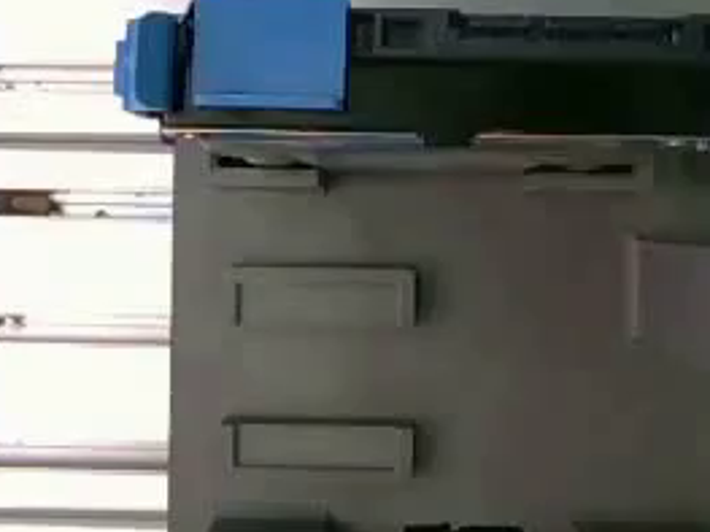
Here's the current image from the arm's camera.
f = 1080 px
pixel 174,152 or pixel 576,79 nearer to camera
Pixel 576,79, I think.
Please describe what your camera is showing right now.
A dull grey surface with raised rectangular frames or slots fills most of the view. Along the top runs a dark strip with bright blue parts at its left end. On the left is a very bright white area crossed by thin horizontal bars or lines.
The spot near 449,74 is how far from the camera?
Around 7.3 inches.
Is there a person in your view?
No, there is no person in view.
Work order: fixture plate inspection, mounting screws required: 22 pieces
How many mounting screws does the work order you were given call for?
22 pieces
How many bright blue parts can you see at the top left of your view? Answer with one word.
Two
